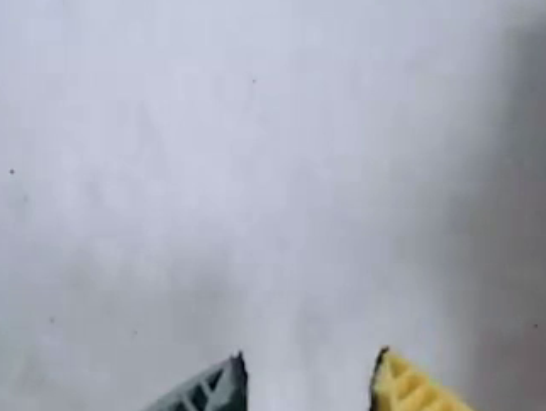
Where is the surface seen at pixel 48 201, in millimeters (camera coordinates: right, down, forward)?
(-53, -1, 184)

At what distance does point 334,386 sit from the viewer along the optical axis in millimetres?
167

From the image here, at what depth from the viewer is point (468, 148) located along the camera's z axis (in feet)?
0.602

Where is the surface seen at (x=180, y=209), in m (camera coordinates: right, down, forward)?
(-0.022, 0.001, 0.182)

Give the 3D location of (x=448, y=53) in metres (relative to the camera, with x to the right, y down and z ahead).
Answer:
(0.044, -0.038, 0.192)

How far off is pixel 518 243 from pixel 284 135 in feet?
0.200

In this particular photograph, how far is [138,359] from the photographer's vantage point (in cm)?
17.1

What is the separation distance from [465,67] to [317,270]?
0.208 ft

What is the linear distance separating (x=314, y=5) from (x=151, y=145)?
0.179ft

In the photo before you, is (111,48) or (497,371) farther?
(111,48)

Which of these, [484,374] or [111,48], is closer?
[484,374]

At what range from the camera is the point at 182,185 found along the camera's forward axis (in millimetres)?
184

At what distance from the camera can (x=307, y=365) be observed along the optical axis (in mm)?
169

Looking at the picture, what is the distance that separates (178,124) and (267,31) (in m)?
0.033

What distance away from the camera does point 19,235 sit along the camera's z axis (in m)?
0.181

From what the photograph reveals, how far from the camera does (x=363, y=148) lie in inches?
7.28

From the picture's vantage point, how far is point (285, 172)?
0.602 feet

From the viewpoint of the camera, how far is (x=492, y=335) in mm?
169

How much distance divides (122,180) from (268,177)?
35 mm

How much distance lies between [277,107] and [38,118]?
0.058 meters
